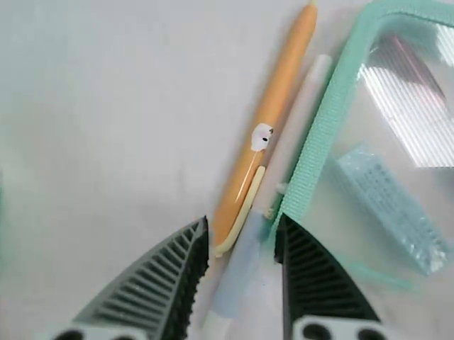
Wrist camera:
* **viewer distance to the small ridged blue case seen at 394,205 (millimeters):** 152
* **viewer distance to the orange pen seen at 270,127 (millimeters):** 160
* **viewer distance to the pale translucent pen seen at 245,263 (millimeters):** 152
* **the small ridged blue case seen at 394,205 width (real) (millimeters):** 19
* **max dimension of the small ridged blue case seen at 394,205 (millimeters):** 66
